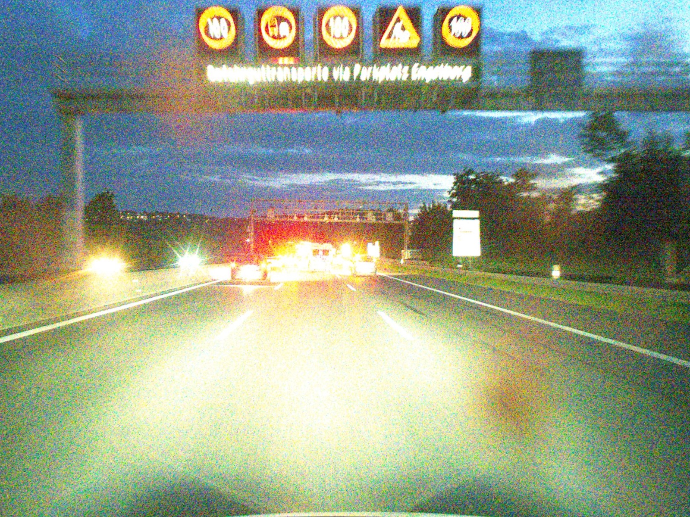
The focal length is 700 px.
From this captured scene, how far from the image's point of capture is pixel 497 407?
7.06 m

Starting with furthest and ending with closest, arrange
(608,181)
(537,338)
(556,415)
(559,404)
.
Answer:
(608,181)
(537,338)
(559,404)
(556,415)

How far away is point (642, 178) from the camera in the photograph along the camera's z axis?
30.5m

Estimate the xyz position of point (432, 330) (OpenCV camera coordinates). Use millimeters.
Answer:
(1777, 1399, 14254)

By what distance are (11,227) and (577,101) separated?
58.8 m

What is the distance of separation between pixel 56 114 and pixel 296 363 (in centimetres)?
1630

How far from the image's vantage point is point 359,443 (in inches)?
223

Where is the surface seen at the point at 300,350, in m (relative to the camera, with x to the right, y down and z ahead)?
(-0.71, 1.39, 11.00)

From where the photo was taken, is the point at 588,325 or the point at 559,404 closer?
the point at 559,404

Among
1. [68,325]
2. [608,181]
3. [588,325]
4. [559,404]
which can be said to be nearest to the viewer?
[559,404]

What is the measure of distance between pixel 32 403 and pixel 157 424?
63.9 inches

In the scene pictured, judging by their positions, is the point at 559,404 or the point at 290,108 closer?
the point at 559,404

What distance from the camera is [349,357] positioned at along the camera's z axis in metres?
10.4

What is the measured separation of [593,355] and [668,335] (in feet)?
13.2

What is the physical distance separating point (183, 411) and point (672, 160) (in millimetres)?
26448

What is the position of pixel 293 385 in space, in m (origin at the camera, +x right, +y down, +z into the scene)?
(-0.61, 1.41, 8.11)

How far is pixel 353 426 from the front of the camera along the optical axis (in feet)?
20.3

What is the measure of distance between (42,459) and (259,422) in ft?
6.26

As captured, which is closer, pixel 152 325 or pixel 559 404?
pixel 559 404

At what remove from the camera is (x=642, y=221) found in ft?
97.4

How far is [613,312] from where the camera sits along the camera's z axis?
19.7 m

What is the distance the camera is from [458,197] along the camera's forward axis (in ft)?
239

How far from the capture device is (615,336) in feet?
45.0
